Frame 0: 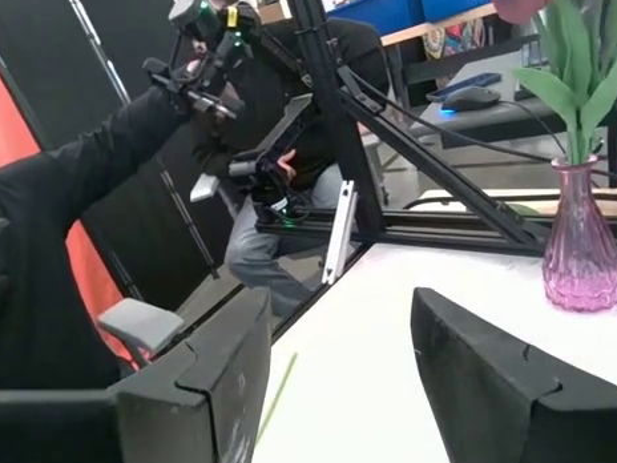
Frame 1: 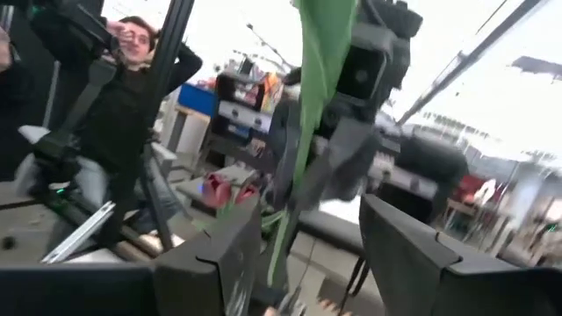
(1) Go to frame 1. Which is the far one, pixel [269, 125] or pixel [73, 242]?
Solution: Pixel [73, 242], I'd say.
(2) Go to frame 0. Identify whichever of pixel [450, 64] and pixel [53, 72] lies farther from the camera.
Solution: It would be pixel [450, 64].
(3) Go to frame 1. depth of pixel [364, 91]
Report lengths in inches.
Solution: Maybe 7.8in.
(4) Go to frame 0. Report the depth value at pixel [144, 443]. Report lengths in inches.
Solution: Somewhere near 1.6in.
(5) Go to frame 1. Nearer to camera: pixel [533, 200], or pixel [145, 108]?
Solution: Pixel [145, 108], by the look of it.
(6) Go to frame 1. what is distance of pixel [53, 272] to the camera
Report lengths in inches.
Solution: I'd say 1.4in.
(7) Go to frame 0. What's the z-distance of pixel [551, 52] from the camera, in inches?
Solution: I'd estimate 11.8in.
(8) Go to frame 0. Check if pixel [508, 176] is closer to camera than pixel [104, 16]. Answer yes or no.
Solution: Yes
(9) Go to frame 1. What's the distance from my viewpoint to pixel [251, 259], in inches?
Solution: 3.4in or so.
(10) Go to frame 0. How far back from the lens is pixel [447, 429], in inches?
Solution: Looks like 3.3in.
